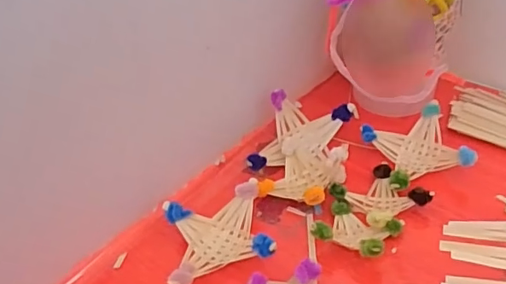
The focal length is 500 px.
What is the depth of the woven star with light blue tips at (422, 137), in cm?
48.4
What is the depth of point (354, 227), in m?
0.403
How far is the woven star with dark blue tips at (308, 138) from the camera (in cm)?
50.0
